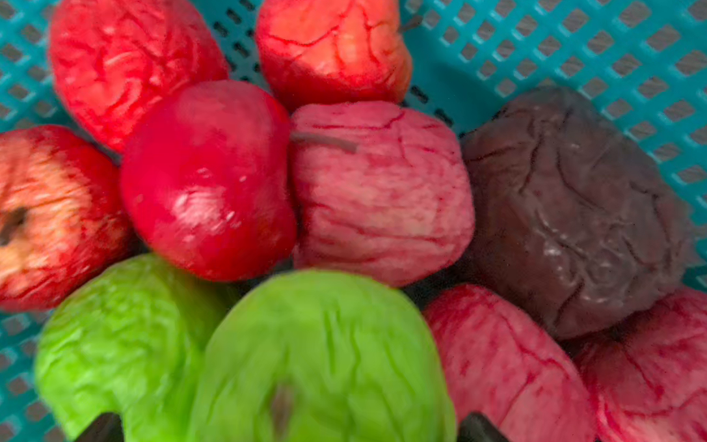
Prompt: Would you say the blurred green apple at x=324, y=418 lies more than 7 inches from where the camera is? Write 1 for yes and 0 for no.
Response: 0

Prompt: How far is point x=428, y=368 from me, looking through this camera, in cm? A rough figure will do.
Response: 10 centimetres or so.

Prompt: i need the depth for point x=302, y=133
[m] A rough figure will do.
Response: It's about 0.14 metres away.

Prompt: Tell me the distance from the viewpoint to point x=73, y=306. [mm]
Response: That's 130 millimetres.

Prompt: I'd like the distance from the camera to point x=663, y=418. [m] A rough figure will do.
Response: Looks like 0.15 metres.

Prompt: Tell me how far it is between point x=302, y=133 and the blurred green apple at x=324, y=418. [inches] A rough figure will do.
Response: ~3 inches

